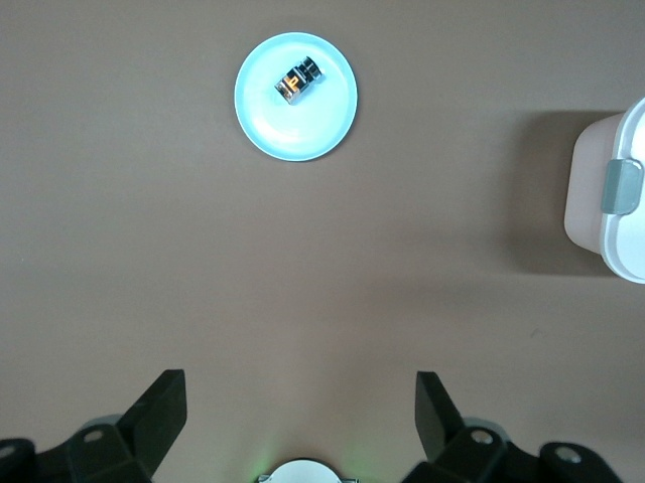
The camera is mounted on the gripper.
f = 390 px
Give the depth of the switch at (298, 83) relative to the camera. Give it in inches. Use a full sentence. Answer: Relative to the camera, the switch at (298, 83) sits at a depth of 22.2 in.
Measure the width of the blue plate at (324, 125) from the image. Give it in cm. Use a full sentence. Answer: From the image, the width of the blue plate at (324, 125) is estimated at 18.9 cm.
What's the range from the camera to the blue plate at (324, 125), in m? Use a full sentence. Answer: In this image, the depth of the blue plate at (324, 125) is roughly 0.605 m.
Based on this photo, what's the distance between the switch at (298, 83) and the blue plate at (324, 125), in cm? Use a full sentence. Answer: The real-world distance between the switch at (298, 83) and the blue plate at (324, 125) is approximately 7.4 cm.
